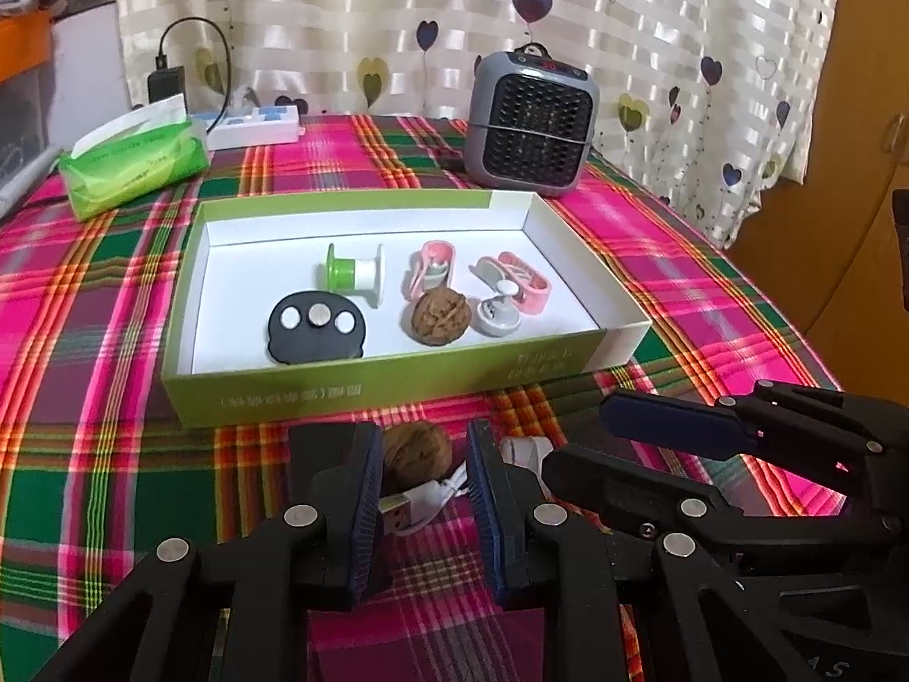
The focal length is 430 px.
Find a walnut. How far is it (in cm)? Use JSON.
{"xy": [440, 320], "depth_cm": 21.0}
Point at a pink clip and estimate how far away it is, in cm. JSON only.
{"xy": [532, 295], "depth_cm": 24.7}
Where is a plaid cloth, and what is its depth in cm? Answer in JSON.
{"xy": [66, 298], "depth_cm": 20.7}
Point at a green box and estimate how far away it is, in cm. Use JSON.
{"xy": [251, 251], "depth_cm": 26.2}
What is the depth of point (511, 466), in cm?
9.4
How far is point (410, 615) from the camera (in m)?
0.126
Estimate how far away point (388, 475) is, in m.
0.151
